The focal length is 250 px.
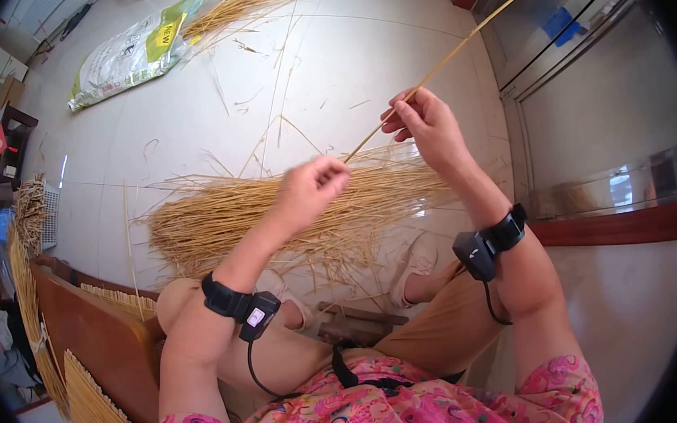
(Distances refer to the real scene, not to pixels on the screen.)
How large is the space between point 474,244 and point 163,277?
2.902 feet

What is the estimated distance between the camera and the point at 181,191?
0.702 m

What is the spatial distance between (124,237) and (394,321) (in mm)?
945

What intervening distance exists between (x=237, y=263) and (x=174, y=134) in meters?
0.749

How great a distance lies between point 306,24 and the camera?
782 mm

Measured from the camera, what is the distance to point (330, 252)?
28.13 inches

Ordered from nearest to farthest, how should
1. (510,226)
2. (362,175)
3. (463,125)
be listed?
1. (510,226)
2. (362,175)
3. (463,125)

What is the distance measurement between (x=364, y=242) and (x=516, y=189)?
60.8 centimetres

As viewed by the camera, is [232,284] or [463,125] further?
[463,125]

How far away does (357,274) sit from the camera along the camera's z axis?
71.3 cm

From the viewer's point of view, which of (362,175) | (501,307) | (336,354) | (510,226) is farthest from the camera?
(362,175)

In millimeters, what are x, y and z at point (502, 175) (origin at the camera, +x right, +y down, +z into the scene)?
(601, -123, 752)

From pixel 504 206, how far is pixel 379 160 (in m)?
0.523

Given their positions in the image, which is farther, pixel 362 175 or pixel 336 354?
pixel 362 175

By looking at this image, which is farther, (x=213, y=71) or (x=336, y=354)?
(x=213, y=71)

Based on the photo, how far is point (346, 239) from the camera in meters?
0.715

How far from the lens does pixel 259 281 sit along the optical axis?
0.672 metres

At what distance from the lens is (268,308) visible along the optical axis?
0.898 feet

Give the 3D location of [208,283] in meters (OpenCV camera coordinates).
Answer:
(-0.157, 0.090, 0.263)

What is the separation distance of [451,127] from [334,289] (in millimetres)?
580

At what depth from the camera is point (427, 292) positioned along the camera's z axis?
1.790 feet

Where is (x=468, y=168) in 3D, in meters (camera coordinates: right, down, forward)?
(0.144, -0.047, 0.244)

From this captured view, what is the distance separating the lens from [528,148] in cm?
67.8
